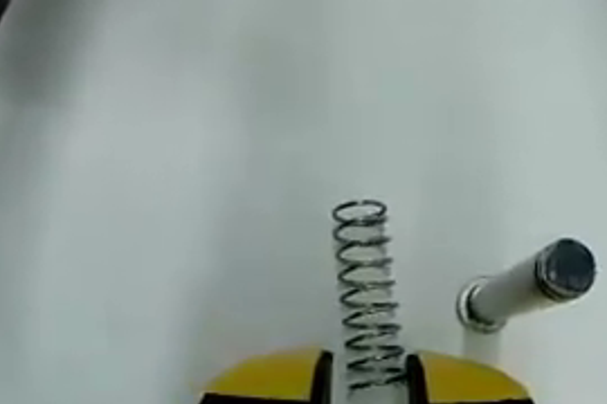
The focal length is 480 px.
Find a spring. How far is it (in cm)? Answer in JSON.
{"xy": [360, 268], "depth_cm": 13.8}
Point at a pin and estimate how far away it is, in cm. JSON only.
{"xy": [527, 281], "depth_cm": 9.0}
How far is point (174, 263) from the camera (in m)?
0.137
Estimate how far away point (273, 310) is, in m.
0.132
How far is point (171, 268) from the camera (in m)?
0.136
